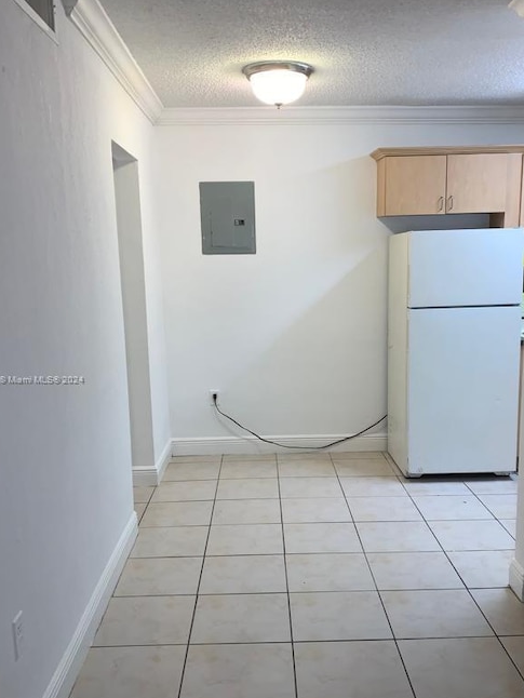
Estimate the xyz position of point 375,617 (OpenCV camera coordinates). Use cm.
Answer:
(45, 107, 247)

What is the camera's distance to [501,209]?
13.6ft

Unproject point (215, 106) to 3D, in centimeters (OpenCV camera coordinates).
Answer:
(-30, -158, 424)

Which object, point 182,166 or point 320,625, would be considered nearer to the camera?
point 320,625

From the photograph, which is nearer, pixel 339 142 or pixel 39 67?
pixel 39 67

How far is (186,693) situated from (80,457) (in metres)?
0.91

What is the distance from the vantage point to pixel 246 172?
14.6 ft

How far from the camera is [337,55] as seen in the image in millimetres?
3182

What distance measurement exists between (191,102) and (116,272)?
1569 mm

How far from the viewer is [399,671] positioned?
6.94ft

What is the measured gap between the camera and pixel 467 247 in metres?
3.85

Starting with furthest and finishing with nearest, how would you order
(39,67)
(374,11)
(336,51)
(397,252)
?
1. (397,252)
2. (336,51)
3. (374,11)
4. (39,67)

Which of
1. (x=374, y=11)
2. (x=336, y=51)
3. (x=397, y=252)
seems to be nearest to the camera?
(x=374, y=11)

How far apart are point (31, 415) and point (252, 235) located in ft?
9.33

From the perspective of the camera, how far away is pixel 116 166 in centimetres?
378

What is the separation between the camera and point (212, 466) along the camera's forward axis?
14.7ft

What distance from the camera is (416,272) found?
388 centimetres

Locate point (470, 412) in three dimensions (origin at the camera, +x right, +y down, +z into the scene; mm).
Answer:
(1320, 401, 3949)

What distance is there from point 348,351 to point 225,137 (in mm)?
1711

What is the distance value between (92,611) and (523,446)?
1832 mm

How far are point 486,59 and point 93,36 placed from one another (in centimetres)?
192

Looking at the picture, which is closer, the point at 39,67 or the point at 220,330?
the point at 39,67

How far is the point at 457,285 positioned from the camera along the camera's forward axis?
3.87 metres
